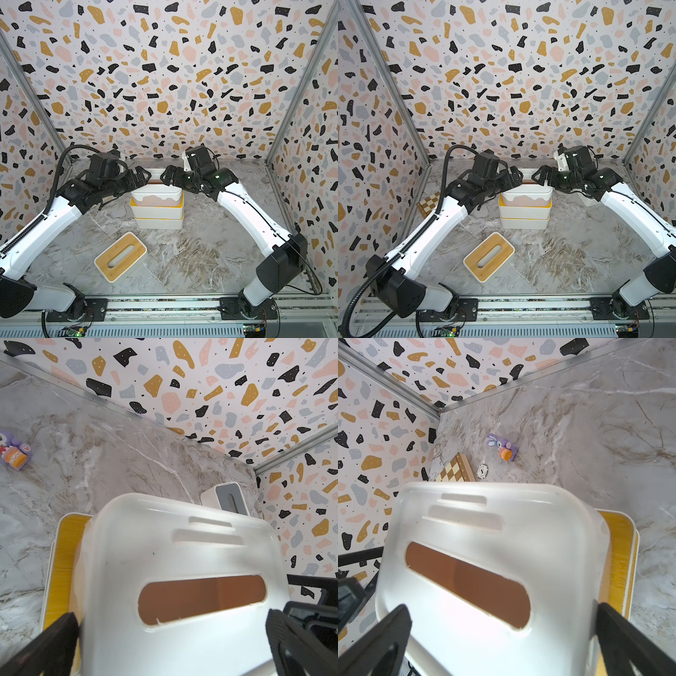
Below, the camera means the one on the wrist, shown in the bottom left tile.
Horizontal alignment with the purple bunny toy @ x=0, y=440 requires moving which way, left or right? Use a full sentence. Measured against the claw, the purple bunny toy @ x=0, y=440 lies left.
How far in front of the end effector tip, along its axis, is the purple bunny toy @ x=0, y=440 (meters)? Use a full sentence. The remaining forward travel before the fingers are even with the purple bunny toy @ x=0, y=440 is 0.254 meters.
